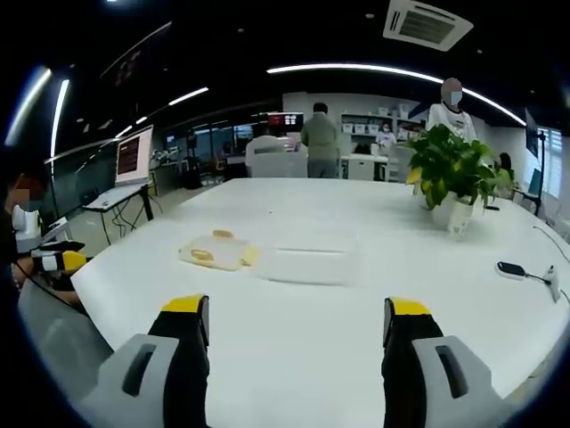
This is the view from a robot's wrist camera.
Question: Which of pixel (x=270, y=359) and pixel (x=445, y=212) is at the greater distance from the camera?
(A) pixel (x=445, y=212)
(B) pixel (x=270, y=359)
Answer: A

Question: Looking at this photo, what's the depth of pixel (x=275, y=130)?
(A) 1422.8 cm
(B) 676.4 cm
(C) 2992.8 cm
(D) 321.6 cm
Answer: D

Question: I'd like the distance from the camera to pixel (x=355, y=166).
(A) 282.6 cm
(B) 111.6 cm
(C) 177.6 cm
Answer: A

